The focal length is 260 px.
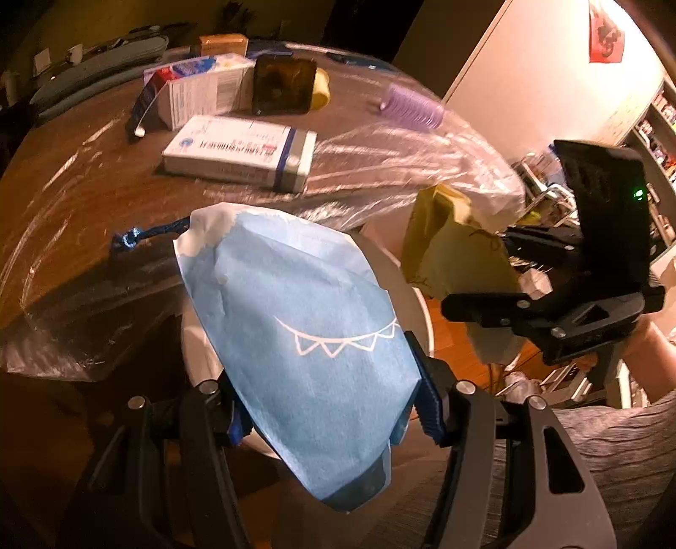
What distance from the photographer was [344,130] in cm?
21.3

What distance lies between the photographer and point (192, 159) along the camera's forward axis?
0.417 ft

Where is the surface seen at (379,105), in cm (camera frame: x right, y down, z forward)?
(5.5, -21.4, 27.4)

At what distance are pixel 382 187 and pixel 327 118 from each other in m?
0.10

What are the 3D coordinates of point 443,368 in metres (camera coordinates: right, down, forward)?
(0.041, 0.036, 0.089)

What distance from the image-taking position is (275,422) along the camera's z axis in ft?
0.23

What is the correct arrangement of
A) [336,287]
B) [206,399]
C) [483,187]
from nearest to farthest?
[206,399] → [336,287] → [483,187]

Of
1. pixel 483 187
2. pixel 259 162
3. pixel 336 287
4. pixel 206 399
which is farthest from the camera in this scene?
pixel 483 187

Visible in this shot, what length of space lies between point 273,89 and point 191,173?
0.359 ft

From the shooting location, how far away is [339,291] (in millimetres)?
91

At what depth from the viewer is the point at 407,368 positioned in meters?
0.09

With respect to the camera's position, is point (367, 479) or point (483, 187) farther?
point (483, 187)

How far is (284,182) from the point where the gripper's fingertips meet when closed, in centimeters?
9.8

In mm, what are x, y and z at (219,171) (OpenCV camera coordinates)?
(-71, -63, 138)

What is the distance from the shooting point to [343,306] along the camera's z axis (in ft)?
0.29

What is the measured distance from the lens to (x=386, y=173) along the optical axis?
0.20 metres

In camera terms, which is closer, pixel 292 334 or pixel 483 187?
pixel 292 334

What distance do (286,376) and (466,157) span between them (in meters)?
0.33

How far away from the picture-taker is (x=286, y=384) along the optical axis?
0.244ft

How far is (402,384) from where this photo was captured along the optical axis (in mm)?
84

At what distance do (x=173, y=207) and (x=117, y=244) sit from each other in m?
0.04

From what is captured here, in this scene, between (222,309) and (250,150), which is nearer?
(222,309)

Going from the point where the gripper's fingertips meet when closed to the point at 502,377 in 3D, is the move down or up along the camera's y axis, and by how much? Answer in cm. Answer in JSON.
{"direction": "down", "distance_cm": 50.3}

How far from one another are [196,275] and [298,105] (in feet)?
0.62

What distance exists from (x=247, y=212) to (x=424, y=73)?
915 millimetres

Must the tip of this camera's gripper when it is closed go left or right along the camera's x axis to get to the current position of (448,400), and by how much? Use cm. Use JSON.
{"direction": "right", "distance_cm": 3.8}

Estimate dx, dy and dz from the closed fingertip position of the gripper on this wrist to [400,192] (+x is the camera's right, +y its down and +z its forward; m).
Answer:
(0.051, -0.099, 0.060)
